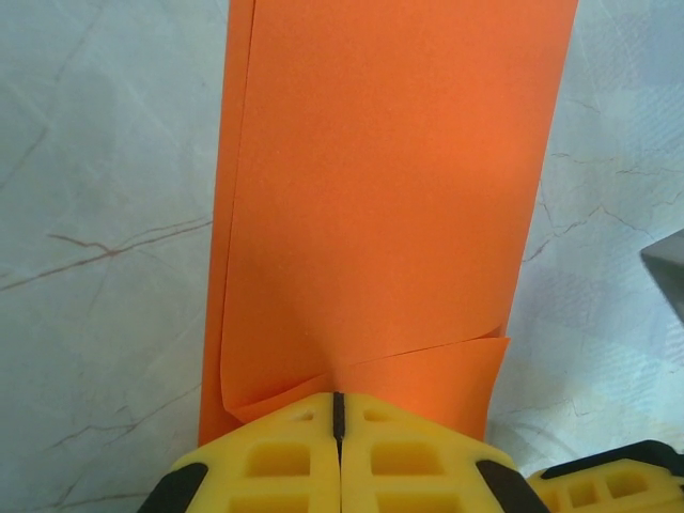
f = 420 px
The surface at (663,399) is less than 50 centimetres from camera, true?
Yes.

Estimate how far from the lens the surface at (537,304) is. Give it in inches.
5.7 inches.

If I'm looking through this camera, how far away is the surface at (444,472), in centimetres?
6.1 centimetres.

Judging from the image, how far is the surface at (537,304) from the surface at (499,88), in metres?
0.076 metres.

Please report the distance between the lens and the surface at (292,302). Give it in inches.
3.2 inches.

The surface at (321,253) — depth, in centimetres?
8.3 centimetres.

